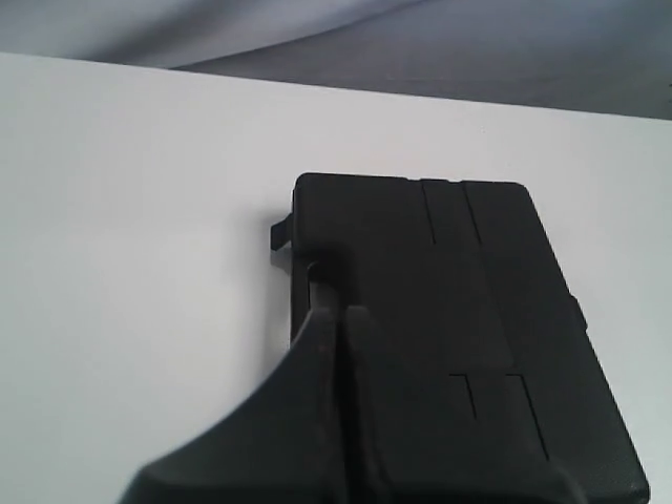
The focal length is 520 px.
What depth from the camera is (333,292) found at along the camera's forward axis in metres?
0.44

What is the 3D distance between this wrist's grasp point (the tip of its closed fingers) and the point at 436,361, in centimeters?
24.3

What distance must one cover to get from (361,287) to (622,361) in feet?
0.77

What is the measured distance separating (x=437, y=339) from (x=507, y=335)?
0.05m

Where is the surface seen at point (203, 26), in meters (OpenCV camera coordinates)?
(-0.205, -0.316, 0.815)

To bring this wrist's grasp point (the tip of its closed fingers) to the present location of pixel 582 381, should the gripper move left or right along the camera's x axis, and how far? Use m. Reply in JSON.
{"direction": "right", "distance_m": 0.164}

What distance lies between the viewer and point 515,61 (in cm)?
90.5

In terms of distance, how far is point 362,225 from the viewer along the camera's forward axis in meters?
0.42

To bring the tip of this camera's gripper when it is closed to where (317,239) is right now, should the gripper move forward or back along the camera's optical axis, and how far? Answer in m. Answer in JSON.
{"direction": "forward", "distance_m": 0.286}

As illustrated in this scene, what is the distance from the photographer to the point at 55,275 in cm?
42.3

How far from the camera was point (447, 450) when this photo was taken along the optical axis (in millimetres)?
62

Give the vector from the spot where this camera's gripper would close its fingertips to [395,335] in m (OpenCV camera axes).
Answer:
(0.040, 0.042, 0.237)

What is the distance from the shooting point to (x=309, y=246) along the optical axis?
405 mm

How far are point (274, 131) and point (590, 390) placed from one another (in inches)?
15.20

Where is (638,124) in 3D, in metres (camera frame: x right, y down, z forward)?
(0.380, -0.130, 0.652)

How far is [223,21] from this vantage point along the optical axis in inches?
31.91

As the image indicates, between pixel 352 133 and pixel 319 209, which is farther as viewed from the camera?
pixel 352 133

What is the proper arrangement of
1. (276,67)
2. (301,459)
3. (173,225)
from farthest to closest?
1. (276,67)
2. (173,225)
3. (301,459)

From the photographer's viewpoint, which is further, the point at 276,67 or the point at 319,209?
the point at 276,67

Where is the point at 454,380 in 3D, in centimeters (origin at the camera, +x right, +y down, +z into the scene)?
(7.8, 9.9, 33.9)

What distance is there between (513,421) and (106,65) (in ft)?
1.84

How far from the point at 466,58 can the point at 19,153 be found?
0.70m

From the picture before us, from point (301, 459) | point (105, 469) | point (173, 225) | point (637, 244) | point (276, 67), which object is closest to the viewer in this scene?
point (301, 459)

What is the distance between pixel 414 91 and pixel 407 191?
21.50 inches

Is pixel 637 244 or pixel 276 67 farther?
pixel 276 67

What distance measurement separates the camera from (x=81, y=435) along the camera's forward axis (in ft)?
1.15

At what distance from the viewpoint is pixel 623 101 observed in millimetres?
982
